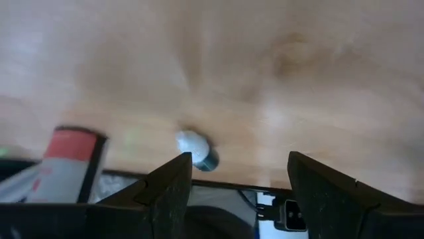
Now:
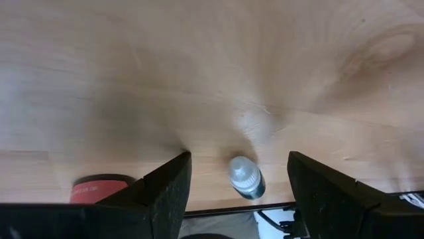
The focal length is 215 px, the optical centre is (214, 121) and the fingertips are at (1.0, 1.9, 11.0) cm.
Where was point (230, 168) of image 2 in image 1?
[179, 138]
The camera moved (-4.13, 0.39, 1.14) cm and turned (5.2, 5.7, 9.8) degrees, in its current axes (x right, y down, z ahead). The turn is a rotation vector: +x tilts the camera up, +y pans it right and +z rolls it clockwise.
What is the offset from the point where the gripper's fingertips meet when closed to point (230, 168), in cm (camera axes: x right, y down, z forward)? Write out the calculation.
Same point in image 1: (179, 138)
Lens distortion: small
With the camera's turn undone = (179, 138) rotated by (-5.2, -5.7, -9.8) degrees = (161, 166)
Disparity in x = 161 - 230 = -69 px
Pixels from centre = 161 - 214 = -53 px
Depth = (focal length × move right - pixels from centre × move ahead) / disparity = (215 × (-4.13) - (-53) × 1.14) / (-69) = (-887.95 - (-60.42)) / (-69) = -827.53 / (-69) = 12.0 cm
Right of the camera = (x - centre x) × depth / focal length = (230 - 214) × 12.0 / 215 = 0.9 cm
Down from the camera = (y - centre y) × depth / focal length = (168 - 121) × 12.0 / 215 = 2.6 cm
Offset = (right, down, depth) - fingertips = (0.9, 2.6, 12.0) - (1.0, 1.9, 11.0) = (-0.1, 0.7, 1.0) cm
Between the fingers? maybe
